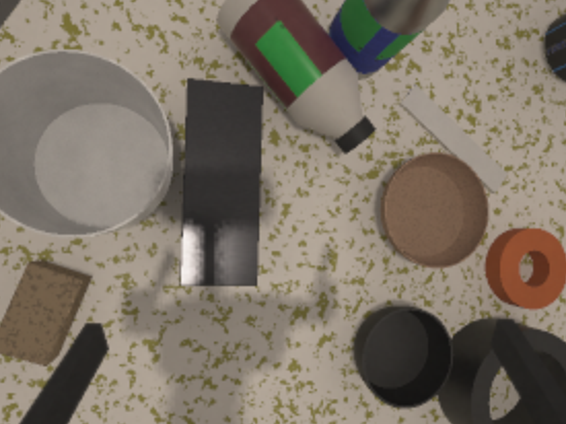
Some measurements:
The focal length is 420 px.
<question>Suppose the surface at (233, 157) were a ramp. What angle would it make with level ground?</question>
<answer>0°.</answer>
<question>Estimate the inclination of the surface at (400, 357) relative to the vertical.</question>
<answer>90°.</answer>
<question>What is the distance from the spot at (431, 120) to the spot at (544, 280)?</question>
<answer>7 inches.</answer>
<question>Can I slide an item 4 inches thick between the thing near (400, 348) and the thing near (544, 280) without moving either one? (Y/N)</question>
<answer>N.</answer>
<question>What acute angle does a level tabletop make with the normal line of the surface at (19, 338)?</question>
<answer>90°.</answer>
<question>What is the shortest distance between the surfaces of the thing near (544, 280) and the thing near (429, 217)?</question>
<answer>1 inch.</answer>
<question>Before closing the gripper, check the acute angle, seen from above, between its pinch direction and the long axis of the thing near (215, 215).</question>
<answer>88°.</answer>
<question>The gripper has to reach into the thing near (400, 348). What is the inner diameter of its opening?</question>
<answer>3 inches.</answer>
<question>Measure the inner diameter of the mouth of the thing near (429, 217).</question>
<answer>4 inches.</answer>
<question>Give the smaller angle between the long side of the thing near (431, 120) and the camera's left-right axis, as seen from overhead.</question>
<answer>39°.</answer>
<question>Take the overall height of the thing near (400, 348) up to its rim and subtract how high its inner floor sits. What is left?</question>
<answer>1 inch.</answer>
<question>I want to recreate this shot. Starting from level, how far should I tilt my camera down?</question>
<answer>78°.</answer>
